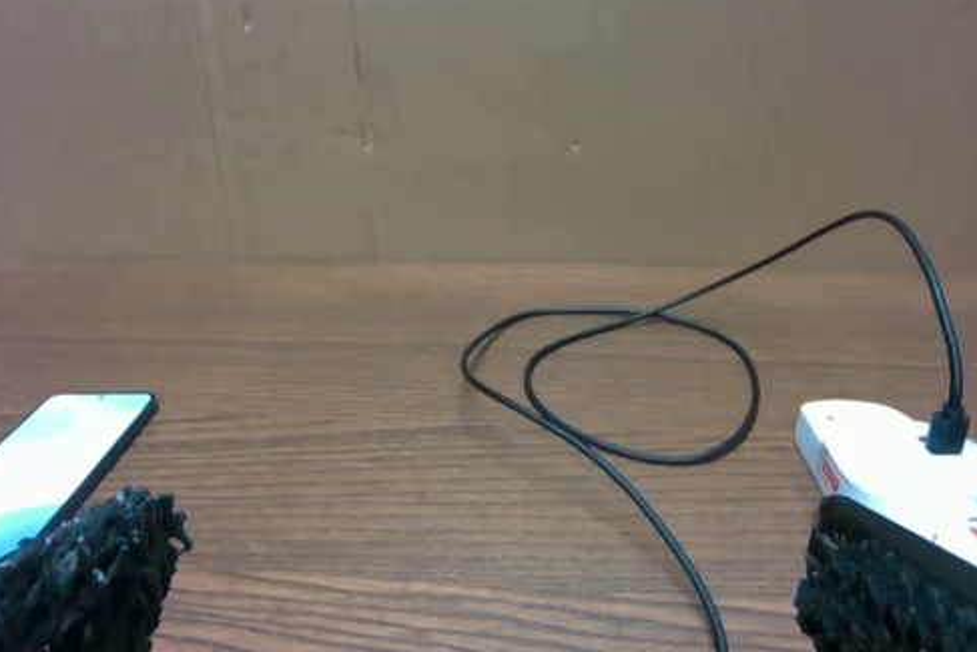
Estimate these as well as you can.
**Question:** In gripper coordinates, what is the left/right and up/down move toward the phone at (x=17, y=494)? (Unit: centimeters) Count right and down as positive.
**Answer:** -26.1, 17.6

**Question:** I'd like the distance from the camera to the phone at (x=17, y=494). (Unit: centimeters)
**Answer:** 35.0

